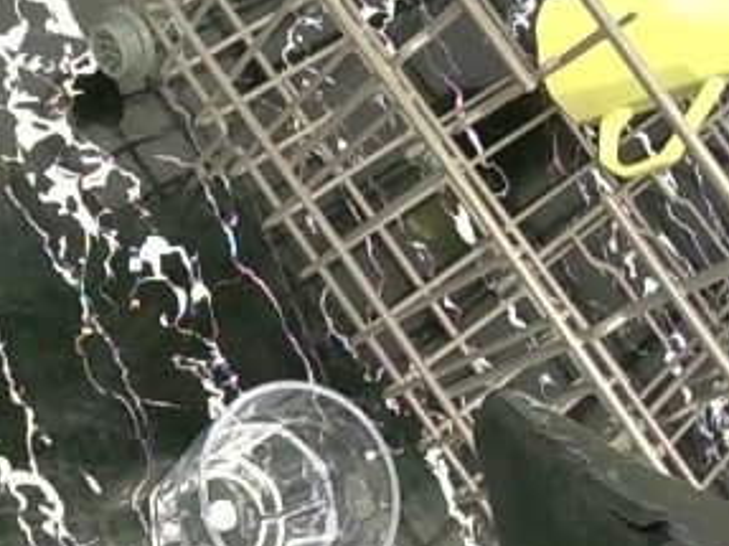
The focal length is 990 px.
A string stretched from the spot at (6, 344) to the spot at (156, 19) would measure 17.0 centimetres.
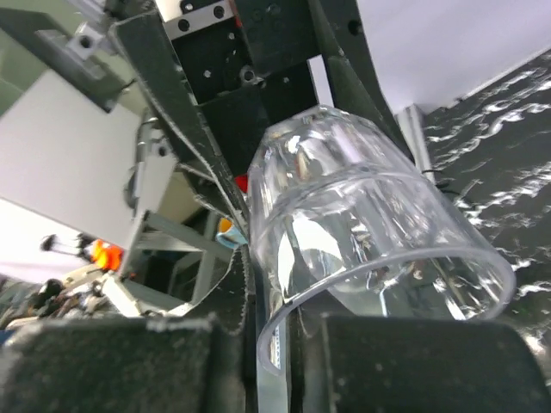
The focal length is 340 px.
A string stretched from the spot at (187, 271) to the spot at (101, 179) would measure 102.7 centimetres.
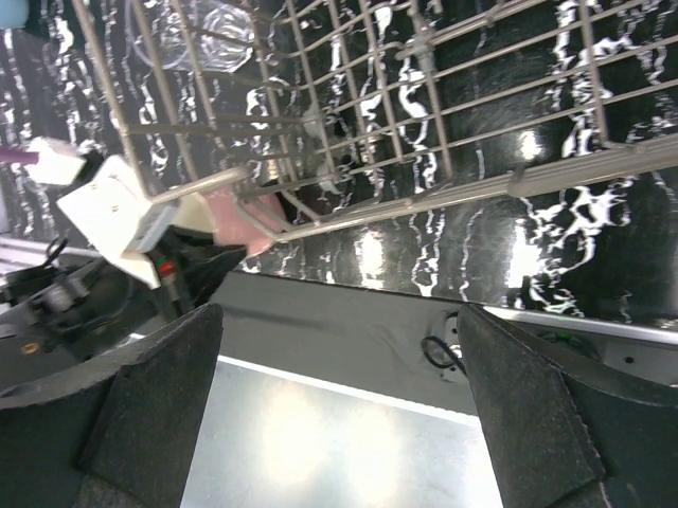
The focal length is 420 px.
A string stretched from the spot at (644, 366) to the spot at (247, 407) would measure 44.9 centimetres.
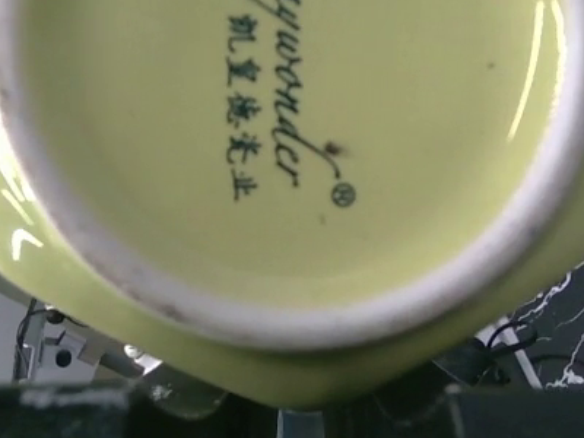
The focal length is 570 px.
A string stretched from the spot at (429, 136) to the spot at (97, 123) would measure 4.0 centimetres.
